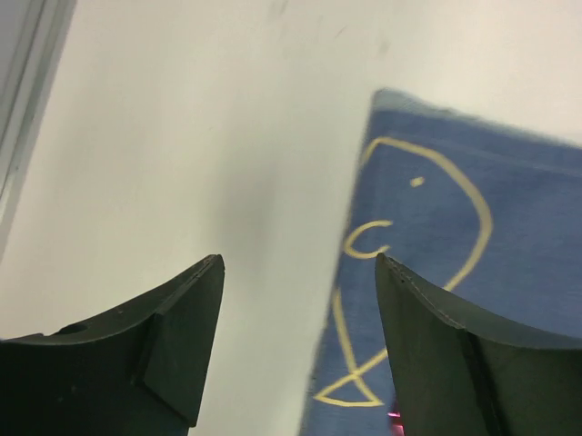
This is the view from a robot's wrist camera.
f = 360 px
What distance separates point (365, 137) from the camera?
=> 282 millimetres
How far away from the viewer does point (162, 298) sit?
=> 97 millimetres
Estimate the distance from the camera to point (187, 29).
=> 291 millimetres
From where the camera is, is point (90, 295) the more distant one compared to point (140, 300)? (Y/N)
=> Y
How far from the camera would you say point (370, 163) is?
=> 280 millimetres
I'd like the distance from the camera to point (505, 156).
=> 281 millimetres
Work out how far point (187, 29) is from point (505, 156).
=> 278 millimetres
Not the pixel distance, the real one: how far is point (140, 300) from point (90, 295)?
=> 221 millimetres
